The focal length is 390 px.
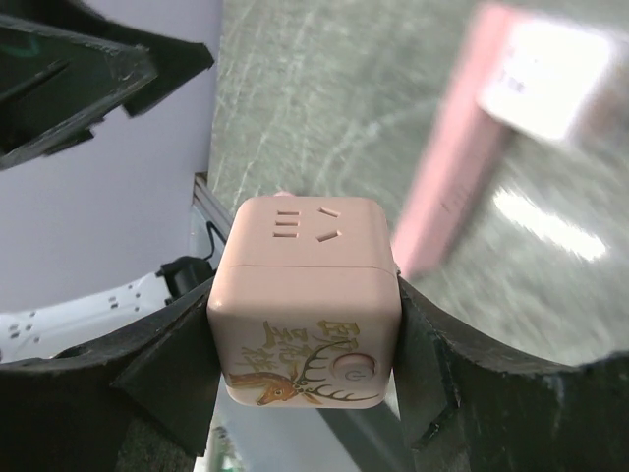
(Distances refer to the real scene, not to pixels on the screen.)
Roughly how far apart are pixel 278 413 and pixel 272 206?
600mm

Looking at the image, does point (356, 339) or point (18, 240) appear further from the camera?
point (18, 240)

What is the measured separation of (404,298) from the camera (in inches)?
4.50

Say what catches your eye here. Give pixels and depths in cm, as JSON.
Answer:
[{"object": "pink cube socket", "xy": [307, 294], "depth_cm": 10.8}]

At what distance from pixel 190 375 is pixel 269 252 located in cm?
4.2

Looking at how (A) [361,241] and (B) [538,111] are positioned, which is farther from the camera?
(B) [538,111]

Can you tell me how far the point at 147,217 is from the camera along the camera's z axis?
0.793 m

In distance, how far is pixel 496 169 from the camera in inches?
11.48

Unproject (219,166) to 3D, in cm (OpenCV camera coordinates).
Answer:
(-18.6, -12.3, 70.4)

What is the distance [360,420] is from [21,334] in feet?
1.339

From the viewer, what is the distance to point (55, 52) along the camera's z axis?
0.165m

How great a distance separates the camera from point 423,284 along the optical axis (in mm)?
365

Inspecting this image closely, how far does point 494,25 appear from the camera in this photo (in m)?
0.226

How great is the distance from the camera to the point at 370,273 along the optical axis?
11.6 centimetres

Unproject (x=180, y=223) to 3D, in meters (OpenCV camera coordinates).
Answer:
(-0.310, -0.023, 0.847)

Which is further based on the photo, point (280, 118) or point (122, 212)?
point (122, 212)

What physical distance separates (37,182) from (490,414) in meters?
0.777

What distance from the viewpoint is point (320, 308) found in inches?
4.18
